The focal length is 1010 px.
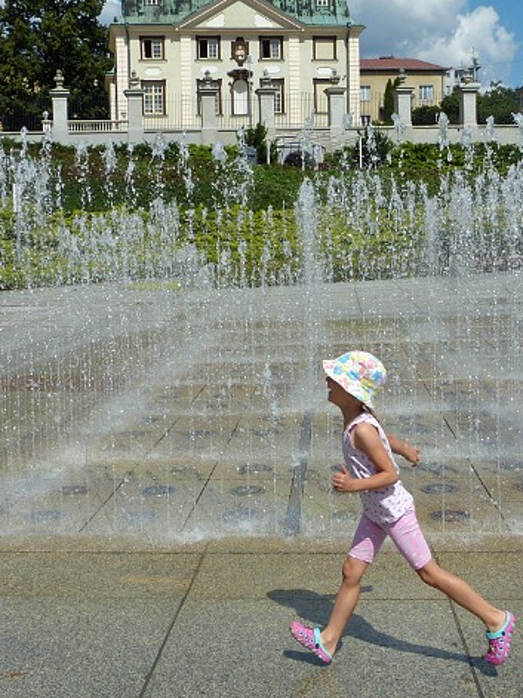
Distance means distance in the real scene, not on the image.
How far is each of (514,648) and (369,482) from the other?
0.92 m

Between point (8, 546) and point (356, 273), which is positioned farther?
point (356, 273)

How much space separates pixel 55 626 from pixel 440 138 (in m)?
36.0

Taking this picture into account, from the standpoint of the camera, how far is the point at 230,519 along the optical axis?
5.51 metres

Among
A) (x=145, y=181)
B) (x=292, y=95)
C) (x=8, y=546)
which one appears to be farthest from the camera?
(x=292, y=95)

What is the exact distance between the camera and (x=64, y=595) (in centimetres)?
448

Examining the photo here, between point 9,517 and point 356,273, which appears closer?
point 9,517

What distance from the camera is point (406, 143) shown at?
37084 mm

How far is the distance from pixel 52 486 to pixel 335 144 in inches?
1346

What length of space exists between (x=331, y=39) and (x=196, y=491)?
56.1 m

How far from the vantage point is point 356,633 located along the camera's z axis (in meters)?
4.02

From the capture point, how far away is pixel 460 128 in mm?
38100

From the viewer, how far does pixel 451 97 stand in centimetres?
7578

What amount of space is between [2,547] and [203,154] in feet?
106

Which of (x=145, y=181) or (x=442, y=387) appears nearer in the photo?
(x=442, y=387)

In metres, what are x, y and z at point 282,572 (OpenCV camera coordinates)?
(0.10, 1.04, 4.70)

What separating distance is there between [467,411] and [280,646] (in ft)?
15.0

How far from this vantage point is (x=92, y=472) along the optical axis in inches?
259

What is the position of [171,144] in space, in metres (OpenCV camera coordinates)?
(-3.33, -7.54, 36.97)

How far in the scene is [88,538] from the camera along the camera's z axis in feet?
17.3

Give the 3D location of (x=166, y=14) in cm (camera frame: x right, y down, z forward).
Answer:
(-547, -1931, 5762)

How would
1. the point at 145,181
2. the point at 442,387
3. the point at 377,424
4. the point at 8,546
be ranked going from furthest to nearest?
the point at 145,181, the point at 442,387, the point at 8,546, the point at 377,424

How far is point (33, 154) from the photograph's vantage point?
119ft
